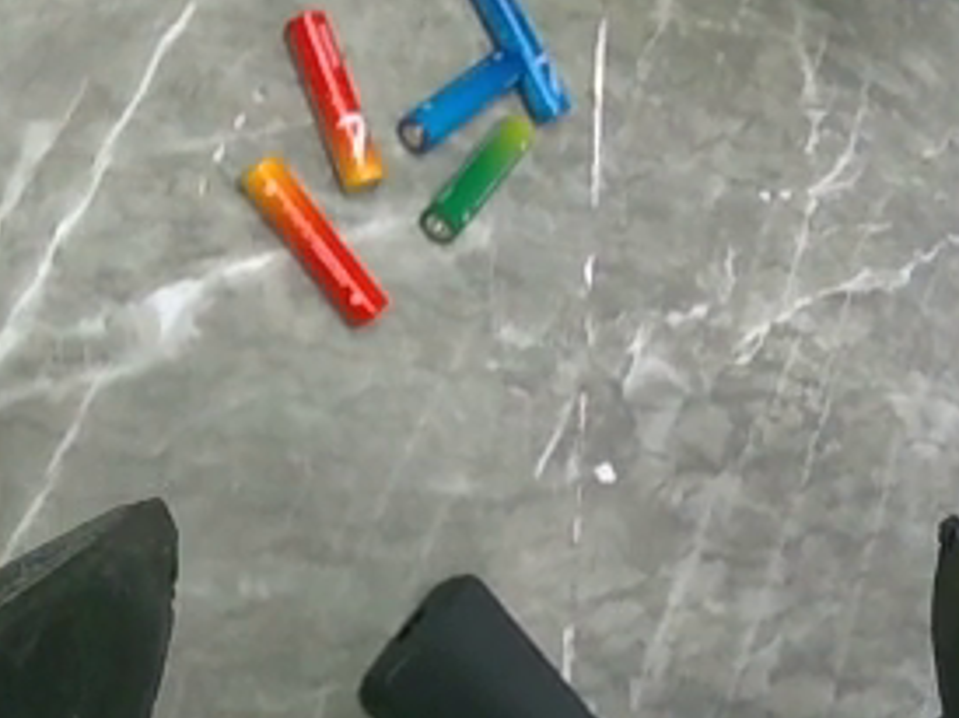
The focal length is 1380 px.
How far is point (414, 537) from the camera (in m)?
0.317
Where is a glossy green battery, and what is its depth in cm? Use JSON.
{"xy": [467, 190], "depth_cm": 34.2}
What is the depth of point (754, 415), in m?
0.404
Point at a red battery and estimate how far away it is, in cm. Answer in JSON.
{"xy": [313, 40], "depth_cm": 32.3}
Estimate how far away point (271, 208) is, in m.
0.307
